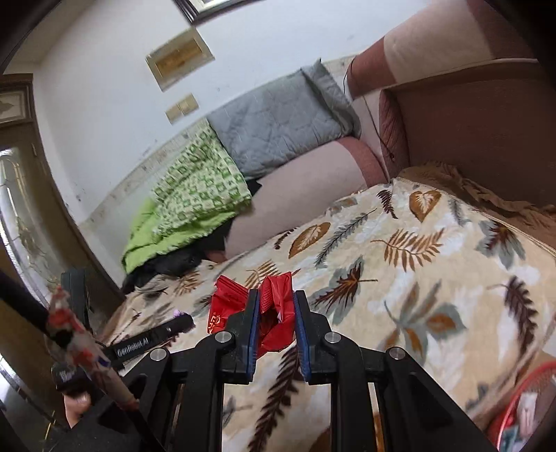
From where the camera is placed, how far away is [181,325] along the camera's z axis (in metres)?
0.213

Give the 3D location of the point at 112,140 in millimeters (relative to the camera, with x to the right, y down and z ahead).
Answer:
(-936, -581, 868)

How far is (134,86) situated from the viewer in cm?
75.0

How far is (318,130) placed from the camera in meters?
0.791

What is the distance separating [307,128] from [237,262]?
60.4 centimetres

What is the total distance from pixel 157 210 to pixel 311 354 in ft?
3.359

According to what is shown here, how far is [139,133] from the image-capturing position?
87.8cm

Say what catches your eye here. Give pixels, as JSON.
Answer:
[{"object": "red wrapper", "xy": [275, 320]}]

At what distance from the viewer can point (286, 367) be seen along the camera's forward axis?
0.295 meters

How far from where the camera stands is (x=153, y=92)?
0.789m

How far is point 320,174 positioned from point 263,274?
16.88 inches

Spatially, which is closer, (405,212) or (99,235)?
(405,212)

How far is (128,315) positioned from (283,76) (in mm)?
1316

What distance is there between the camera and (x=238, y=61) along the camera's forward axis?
0.765m

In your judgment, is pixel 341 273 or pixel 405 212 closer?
pixel 341 273

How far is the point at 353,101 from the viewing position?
2.635 ft

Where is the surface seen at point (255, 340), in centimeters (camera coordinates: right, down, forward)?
(-0.8, 4.2, 8.2)

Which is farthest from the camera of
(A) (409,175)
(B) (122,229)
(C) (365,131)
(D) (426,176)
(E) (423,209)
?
(B) (122,229)
